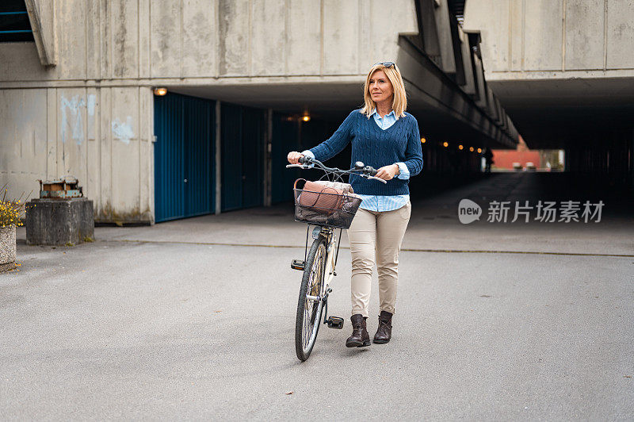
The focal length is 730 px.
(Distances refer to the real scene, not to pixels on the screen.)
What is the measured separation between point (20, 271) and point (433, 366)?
5777mm

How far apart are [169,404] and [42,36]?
1211cm

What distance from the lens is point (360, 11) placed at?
13422 millimetres

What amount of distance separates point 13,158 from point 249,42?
547 cm

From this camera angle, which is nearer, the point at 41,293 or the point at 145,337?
the point at 145,337

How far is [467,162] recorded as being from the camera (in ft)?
218

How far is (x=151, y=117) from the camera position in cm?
1466

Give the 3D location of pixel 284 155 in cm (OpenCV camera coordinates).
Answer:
(-104, -174, 2323)

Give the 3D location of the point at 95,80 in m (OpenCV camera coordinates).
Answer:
(-4.41, -2.59, 14.62)

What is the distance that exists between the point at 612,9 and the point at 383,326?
9.14 meters

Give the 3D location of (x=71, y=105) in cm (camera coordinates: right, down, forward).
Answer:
(-492, -212, 1474)

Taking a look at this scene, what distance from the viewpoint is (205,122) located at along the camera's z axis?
17344 mm

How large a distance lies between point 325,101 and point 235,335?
12.7 meters

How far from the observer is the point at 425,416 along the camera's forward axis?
3904mm

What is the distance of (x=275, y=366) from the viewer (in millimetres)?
4848

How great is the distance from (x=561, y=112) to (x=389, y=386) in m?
18.8

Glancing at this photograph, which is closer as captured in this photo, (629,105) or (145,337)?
(145,337)

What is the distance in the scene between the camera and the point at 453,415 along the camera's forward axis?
3.93 m

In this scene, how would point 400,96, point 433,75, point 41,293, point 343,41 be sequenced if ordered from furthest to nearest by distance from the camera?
point 433,75
point 343,41
point 41,293
point 400,96

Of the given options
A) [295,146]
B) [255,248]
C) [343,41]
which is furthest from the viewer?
[295,146]

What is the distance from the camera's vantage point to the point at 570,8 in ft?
40.7

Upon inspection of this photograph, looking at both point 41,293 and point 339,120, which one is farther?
point 339,120

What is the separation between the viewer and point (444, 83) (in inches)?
802
